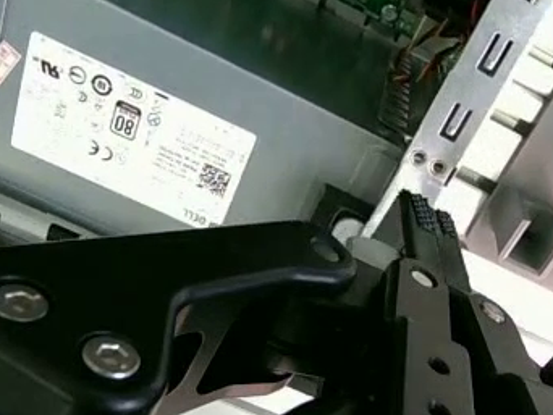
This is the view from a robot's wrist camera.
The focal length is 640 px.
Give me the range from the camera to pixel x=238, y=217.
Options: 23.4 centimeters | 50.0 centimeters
23.4 centimeters

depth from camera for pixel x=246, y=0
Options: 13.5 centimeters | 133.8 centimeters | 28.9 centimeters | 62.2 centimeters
28.9 centimeters

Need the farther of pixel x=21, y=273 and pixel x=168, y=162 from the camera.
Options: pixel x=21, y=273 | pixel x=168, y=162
pixel x=168, y=162

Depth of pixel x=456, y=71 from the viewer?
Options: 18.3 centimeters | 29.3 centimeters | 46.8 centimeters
18.3 centimeters

